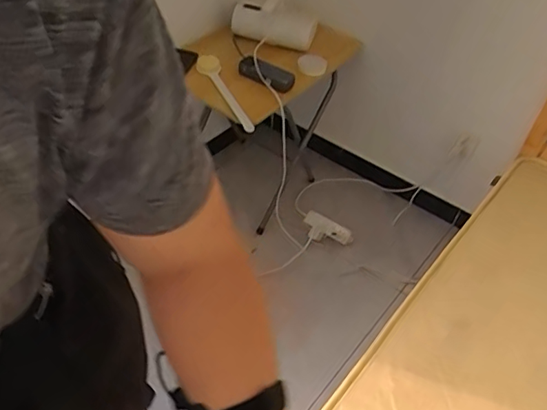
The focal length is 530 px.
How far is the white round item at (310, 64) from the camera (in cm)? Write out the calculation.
Endpoints: (297, 64), (327, 64)
Real size ≈ 8.6 cm
Size in the image = 327 − 297 = 30 px
Depth = focal length × real size / size in the image = 530 × 8.6 / 30 = 151.9 cm
